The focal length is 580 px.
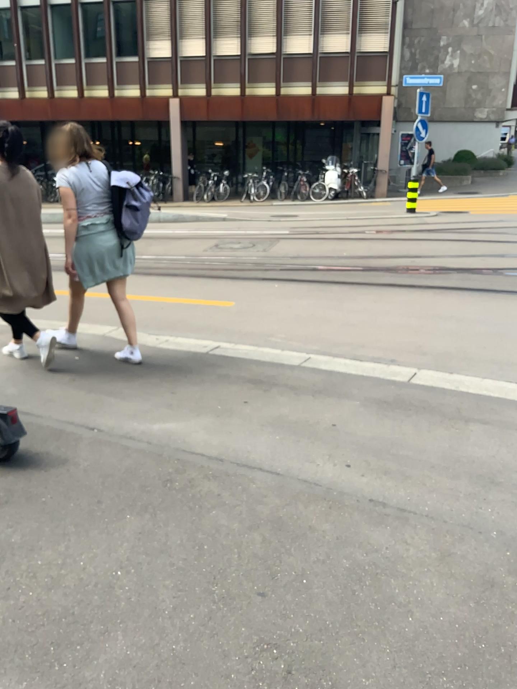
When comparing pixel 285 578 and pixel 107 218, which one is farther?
pixel 107 218

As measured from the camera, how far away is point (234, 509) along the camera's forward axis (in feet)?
8.07

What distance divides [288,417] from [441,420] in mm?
874

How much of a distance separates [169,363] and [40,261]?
45.2 inches

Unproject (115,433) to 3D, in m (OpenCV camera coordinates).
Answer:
(-0.77, 0.52, 3.14)

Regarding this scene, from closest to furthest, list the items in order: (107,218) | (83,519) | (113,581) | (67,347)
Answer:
(113,581), (83,519), (107,218), (67,347)

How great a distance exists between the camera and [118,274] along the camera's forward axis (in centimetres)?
413

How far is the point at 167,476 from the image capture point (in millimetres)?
2713

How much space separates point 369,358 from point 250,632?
2.78 meters

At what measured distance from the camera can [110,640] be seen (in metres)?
1.79

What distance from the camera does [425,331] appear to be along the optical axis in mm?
4758

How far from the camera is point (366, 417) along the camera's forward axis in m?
3.34

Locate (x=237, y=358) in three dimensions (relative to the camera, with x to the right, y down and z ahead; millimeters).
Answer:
(-155, 159, 4383)

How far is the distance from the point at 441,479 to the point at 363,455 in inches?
15.7

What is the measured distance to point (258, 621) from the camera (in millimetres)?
1864

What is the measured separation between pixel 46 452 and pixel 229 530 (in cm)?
115

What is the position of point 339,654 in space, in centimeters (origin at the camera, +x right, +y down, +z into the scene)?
(25, 95, 174)

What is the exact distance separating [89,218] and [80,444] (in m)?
1.68

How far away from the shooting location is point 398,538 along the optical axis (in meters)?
2.25

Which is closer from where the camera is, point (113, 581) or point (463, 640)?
point (463, 640)

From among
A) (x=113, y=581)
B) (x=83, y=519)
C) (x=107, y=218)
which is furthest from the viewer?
(x=107, y=218)

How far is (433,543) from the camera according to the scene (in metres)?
2.22

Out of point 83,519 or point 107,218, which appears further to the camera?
point 107,218
